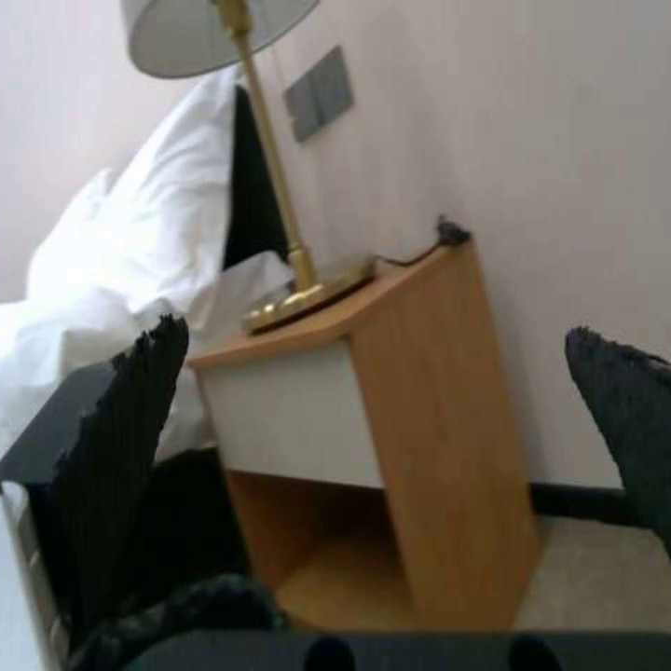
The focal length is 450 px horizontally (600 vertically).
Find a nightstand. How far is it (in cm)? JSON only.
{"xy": [364, 422], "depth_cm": 52.5}
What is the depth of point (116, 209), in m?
1.057
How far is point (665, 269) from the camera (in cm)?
62.0
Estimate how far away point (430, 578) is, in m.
0.567
